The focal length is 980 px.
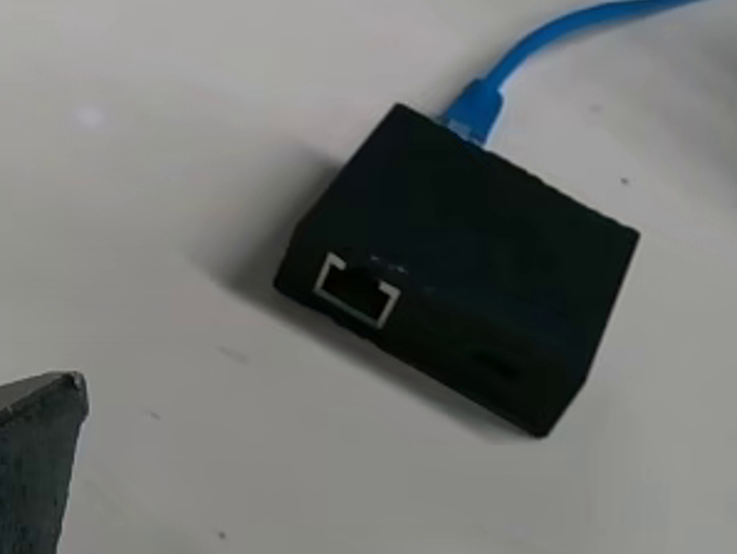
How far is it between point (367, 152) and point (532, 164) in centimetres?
5.1

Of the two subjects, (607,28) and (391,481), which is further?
(607,28)

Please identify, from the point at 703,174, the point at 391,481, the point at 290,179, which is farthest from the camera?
the point at 703,174

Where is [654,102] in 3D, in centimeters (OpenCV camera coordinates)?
(7.1, -4.3, 25.0)

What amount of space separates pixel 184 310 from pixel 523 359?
2.22 inches

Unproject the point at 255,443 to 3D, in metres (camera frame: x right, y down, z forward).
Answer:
(-0.017, 0.025, 0.146)

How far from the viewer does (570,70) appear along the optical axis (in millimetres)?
247

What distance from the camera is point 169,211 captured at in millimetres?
175

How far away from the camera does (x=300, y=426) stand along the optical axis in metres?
0.152

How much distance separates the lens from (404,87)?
0.220m

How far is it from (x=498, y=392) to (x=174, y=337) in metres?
0.055

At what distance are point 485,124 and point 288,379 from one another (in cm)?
8.3

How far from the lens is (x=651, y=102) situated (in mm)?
249

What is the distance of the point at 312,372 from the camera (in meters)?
0.161

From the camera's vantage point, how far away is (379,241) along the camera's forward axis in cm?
16.5

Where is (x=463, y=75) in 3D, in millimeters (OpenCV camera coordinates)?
(22, -46, 230)

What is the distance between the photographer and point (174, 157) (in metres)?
0.185

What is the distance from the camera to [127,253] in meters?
0.165

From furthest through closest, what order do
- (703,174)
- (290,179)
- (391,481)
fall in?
1. (703,174)
2. (290,179)
3. (391,481)

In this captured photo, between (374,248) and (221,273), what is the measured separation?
27 mm

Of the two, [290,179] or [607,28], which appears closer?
[290,179]

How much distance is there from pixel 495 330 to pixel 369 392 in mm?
23

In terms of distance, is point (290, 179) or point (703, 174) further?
point (703, 174)
